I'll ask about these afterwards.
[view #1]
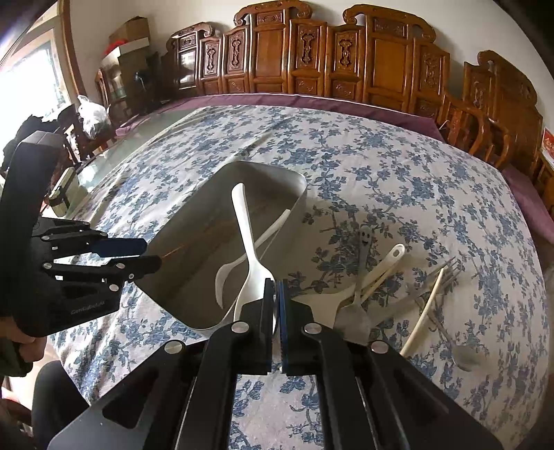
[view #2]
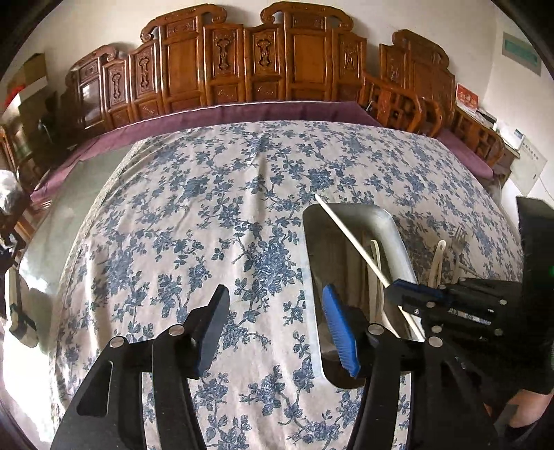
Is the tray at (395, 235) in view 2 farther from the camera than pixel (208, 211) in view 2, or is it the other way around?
Pixel (208, 211) in view 2.
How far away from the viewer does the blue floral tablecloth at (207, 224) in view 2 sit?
Approximately 308 mm.
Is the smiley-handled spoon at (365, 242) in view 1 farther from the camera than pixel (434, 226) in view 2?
No.
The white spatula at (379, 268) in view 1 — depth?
Approximately 220 mm.
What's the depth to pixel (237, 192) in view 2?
Approximately 353 mm.
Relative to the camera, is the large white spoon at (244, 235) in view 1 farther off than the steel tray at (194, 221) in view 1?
No.
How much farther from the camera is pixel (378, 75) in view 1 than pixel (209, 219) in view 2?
494 mm.
